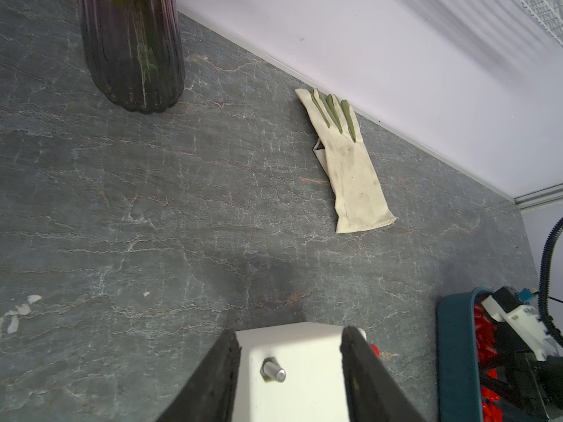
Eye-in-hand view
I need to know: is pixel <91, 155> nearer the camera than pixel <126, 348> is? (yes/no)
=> No.
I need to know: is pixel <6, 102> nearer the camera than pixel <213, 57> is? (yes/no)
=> Yes.
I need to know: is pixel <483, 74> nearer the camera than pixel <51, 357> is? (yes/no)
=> No.
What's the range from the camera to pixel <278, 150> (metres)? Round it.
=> Approx. 0.37m.
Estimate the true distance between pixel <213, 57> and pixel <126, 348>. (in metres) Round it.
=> Approx. 0.38m.
